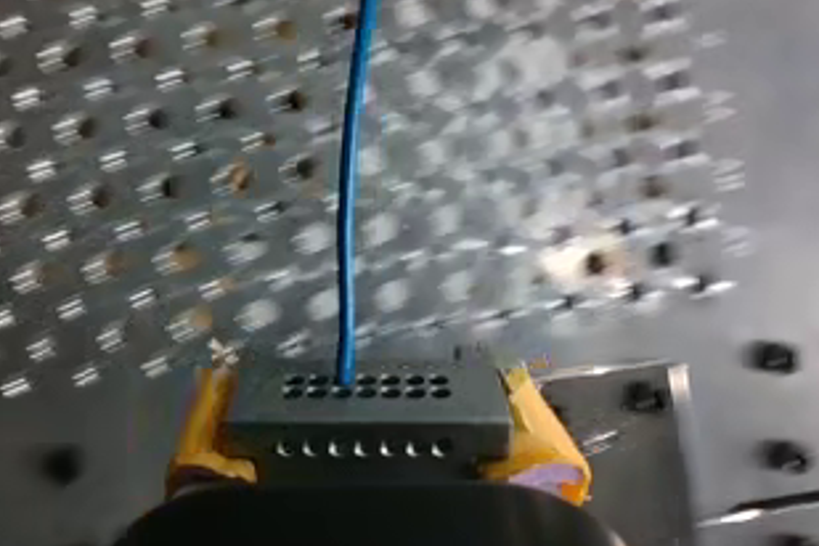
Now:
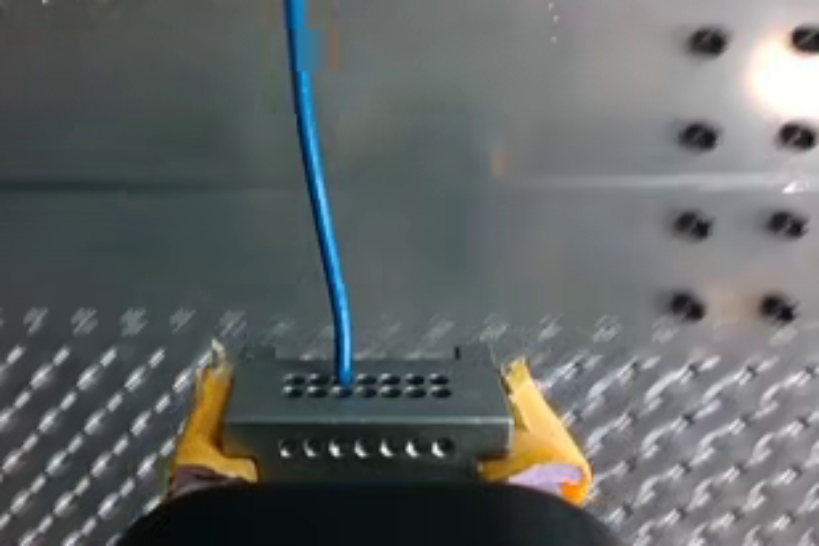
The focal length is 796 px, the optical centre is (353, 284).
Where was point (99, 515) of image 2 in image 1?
out of view
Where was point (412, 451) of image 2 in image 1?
moved
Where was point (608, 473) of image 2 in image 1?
out of view
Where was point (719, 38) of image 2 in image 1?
out of view
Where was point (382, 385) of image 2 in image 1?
on the gripper
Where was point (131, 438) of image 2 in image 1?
out of view
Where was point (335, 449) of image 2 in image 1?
moved
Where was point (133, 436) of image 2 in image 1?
out of view
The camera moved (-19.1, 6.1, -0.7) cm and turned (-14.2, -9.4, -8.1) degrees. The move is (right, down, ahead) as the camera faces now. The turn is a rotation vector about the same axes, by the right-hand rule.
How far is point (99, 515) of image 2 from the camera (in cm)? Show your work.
Match in image 1: out of view, so can't triangulate
Depth ≈ 34.4 cm
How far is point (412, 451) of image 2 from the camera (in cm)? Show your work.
Match in image 1: it moved, so can't triangulate
Depth ≈ 11.4 cm
